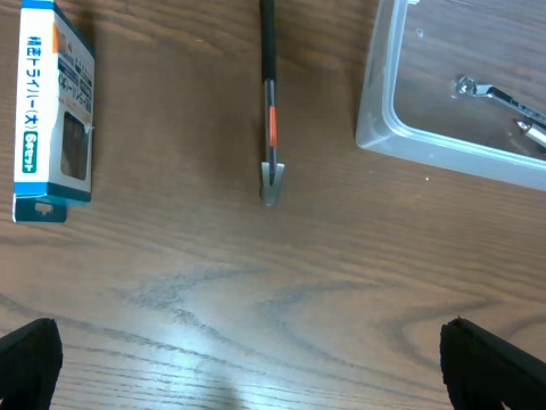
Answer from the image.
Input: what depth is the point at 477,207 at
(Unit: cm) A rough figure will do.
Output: 34 centimeters.
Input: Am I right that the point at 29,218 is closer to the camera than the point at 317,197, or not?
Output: Yes.
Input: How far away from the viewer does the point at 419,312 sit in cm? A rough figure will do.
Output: 33 centimeters.
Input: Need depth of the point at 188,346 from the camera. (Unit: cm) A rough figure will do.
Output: 31 centimeters.
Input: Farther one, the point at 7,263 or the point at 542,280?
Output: The point at 542,280.
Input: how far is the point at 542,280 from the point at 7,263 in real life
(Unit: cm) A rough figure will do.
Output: 47 centimeters.
